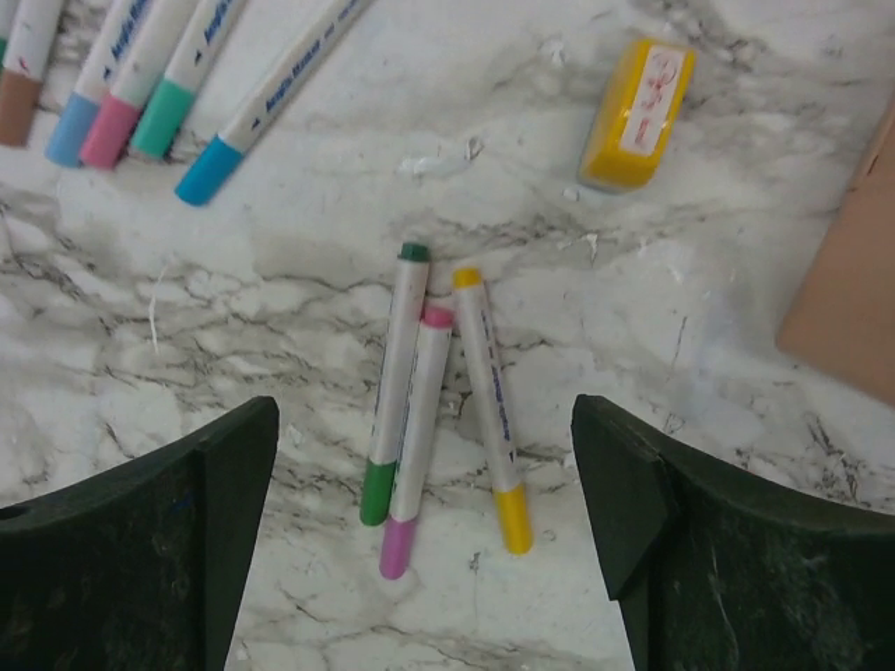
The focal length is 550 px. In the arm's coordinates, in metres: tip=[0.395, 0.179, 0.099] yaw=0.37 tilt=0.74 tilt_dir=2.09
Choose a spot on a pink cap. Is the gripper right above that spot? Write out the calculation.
Pink cap: at (116, 119)
Spot straight below the gripper: (456, 352)
Error right in the image ≈ -0.136 m
Error up in the image ≈ 0.095 m
Image right, in the arm's axes = (cos(yaw), sin(yaw)) = (cos(0.37), sin(0.37)) = (0.932, 0.362)
Image up, in the arm's axes = (-sin(yaw), cos(yaw)) = (-0.362, 0.932)
Move = error right × image right + error up × image up = -0.136 × (0.932, 0.362) + 0.095 × (-0.362, 0.932) = (-0.161, 0.039) m
Target = tip + move = (0.395, 0.179) + (-0.161, 0.039) = (0.234, 0.218) m
Length of the move = √((-0.161)² + 0.039²) = 0.166 m
Lined up (within 0.02 m)? 0.166 ≥ 0.02, so no
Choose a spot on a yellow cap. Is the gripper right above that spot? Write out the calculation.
Yellow cap: at (511, 502)
Spot straight below the gripper: (456, 352)
Error right in the image ≈ 0.024 m
Error up in the image ≈ -0.062 m
Image right, in the arm's axes = (cos(yaw), sin(yaw)) = (cos(0.37), sin(0.37)) = (0.932, 0.362)
Image up, in the arm's axes = (-sin(yaw), cos(yaw)) = (-0.362, 0.932)
Move = error right × image right + error up × image up = 0.024 × (0.932, 0.362) + (-0.062) × (-0.362, 0.932) = (0.045, -0.049) m
Target = tip + move = (0.395, 0.179) + (0.045, -0.049) = (0.440, 0.130) m
Length of the move = √(0.045² + (-0.049)²) = 0.067 m
Lined up (within 0.02 m)? 0.067 ≥ 0.02, so no
